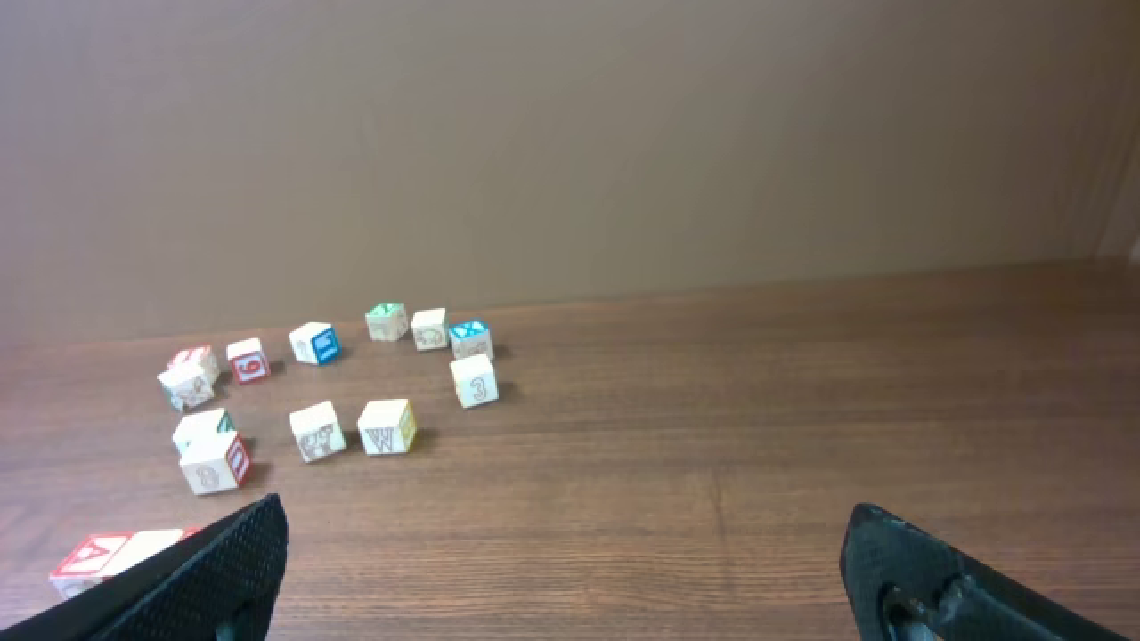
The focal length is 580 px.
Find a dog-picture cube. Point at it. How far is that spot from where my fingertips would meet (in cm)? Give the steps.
Where the fingertips would meet: at (563, 531), depth ≈ 9.5 cm
Dog-picture cube: at (472, 371), depth ≈ 46.3 cm
Ahead = object depth − fingertip depth = 46.3 − 9.5 = 36.8 cm
Right of the fingertips ≈ -7.3 cm
Down from the fingertips ≈ 0.7 cm
Distance = √(ahead² + right² + down²) = √(36.8² + (-7.3)² + 0.7²) = 37.5 cm
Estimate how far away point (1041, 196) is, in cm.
57.0
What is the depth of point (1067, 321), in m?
0.49
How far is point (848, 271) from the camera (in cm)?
61.2
